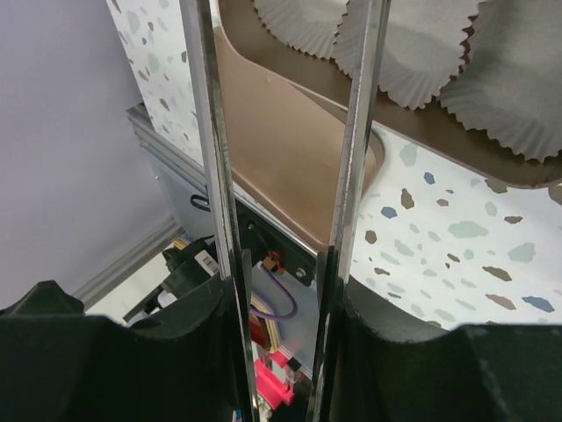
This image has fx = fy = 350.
Give me the range from the camera to the point at (534, 193). Answer: 19.1 cm.
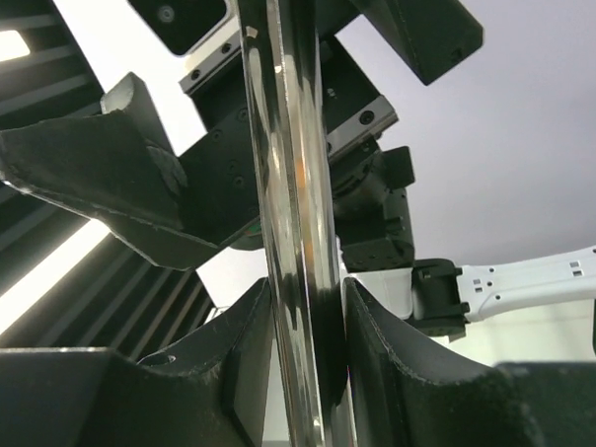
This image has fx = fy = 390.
Give me the range from the camera to the point at (356, 397). Answer: 10.3 cm.
